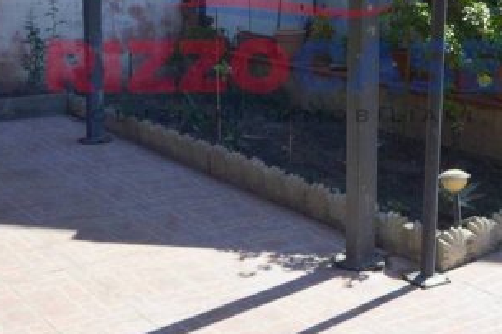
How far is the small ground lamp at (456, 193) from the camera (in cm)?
510.5
